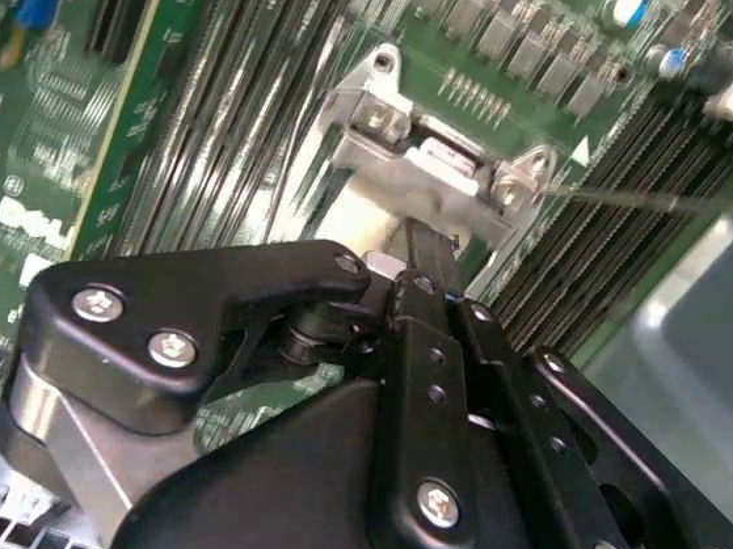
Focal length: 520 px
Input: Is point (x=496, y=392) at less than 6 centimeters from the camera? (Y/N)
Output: N
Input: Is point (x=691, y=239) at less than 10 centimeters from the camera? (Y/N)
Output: N
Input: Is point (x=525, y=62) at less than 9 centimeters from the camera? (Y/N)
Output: N
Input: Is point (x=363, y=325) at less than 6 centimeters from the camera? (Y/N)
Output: N
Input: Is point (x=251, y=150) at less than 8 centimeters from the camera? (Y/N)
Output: N
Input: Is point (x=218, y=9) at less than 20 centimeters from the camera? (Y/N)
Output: Y
